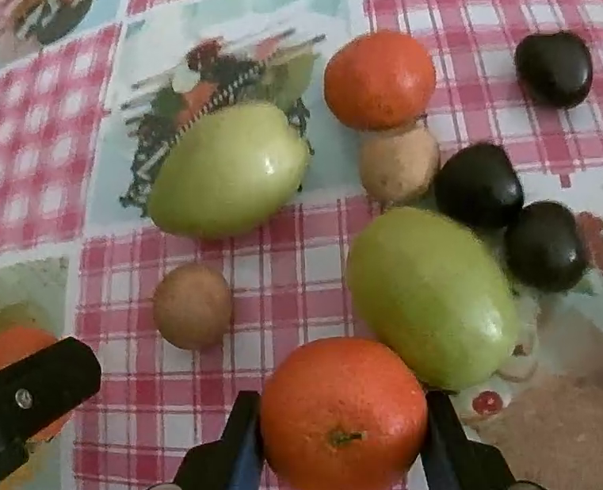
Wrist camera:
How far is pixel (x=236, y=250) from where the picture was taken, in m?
0.17 metres.
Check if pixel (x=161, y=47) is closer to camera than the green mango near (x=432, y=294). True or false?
False.
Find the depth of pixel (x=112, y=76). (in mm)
215 millimetres.
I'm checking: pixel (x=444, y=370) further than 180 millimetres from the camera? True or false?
False.
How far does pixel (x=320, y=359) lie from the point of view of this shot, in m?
0.10 metres.
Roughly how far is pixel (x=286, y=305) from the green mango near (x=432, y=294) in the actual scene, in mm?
57 millimetres.
